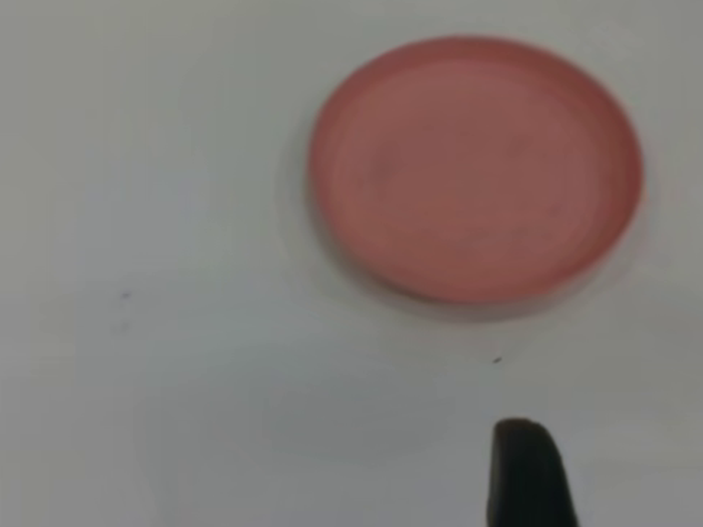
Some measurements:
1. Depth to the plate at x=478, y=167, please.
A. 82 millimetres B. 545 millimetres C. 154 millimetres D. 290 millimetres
B.
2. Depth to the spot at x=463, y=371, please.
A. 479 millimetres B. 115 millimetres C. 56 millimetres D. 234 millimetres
A.
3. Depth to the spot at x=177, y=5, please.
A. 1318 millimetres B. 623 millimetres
B.
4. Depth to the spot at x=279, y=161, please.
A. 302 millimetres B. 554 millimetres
B.
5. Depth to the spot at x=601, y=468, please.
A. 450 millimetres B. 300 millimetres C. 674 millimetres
A.
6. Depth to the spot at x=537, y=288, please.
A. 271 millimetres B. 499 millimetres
B.
